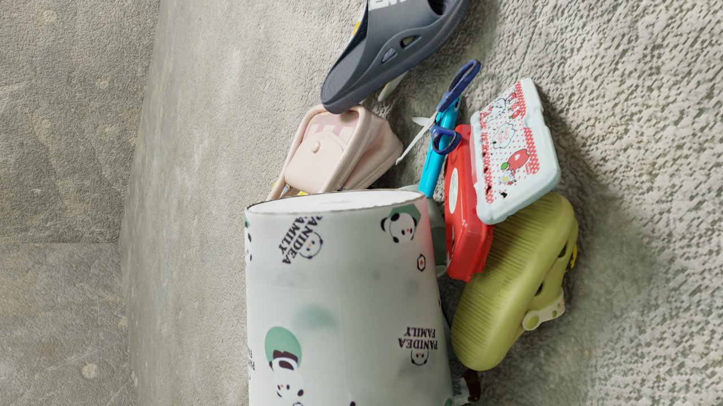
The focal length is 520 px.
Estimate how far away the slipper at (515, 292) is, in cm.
51.6
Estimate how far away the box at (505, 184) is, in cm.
52.6
